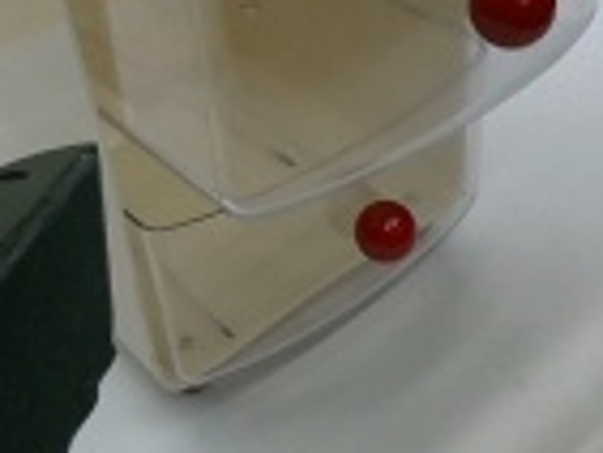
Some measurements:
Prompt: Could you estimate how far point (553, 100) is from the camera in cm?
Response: 39.7

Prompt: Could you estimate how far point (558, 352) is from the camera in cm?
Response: 29.1

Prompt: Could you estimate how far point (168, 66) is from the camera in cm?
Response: 17.1

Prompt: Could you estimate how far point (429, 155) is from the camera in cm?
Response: 27.9

